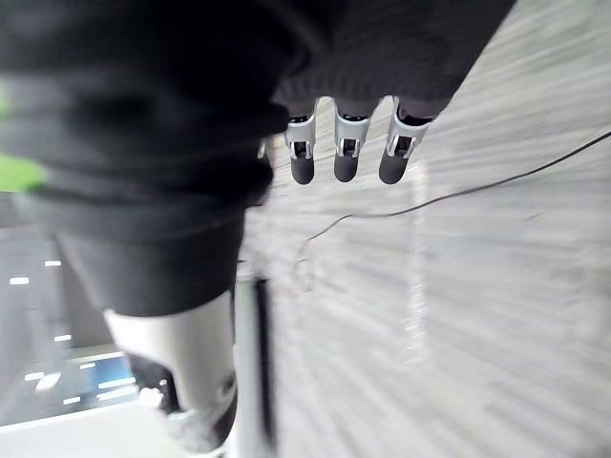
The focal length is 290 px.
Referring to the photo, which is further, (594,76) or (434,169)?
(434,169)

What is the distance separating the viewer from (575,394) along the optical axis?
0.555 metres

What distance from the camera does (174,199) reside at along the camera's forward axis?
6.5 cm

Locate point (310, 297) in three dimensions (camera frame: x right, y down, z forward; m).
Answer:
(0.061, 0.280, 1.413)

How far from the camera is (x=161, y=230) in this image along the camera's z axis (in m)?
0.069

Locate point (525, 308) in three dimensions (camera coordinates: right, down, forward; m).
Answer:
(0.495, 0.149, 0.626)

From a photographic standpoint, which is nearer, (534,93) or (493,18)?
(493,18)

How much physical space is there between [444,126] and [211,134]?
0.838 metres

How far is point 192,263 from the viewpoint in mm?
81

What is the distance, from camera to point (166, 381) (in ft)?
0.373

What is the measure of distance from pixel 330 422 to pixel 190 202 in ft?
5.022

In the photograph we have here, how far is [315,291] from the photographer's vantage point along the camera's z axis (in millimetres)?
1364

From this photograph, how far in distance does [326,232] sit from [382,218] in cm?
33.4

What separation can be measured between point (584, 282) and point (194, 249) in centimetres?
71.4

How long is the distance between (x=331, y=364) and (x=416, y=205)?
0.819m

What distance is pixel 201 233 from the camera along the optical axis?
7.5 centimetres

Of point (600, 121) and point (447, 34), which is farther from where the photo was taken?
point (600, 121)

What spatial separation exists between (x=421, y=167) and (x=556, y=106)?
30.9 cm

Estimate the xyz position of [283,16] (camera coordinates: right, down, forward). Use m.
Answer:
(-0.003, -0.042, 0.054)

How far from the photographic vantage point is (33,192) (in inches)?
2.67

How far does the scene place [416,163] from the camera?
2.721 feet

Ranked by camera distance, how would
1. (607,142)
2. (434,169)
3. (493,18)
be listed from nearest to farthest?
1. (493,18)
2. (607,142)
3. (434,169)

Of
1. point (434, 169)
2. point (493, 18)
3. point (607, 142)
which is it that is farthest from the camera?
point (434, 169)
